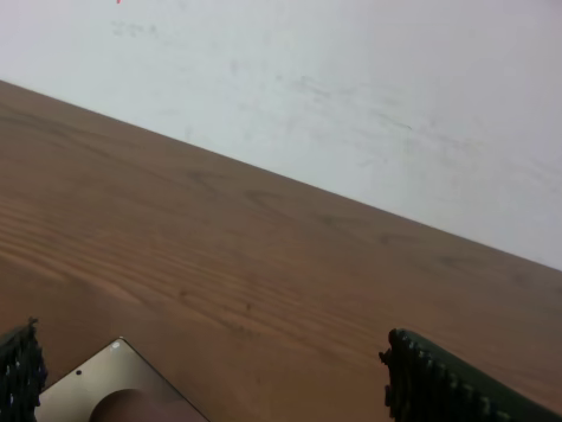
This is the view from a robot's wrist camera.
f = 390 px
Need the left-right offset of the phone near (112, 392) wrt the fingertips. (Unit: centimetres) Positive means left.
7.1
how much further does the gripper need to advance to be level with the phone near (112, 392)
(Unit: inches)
3.9
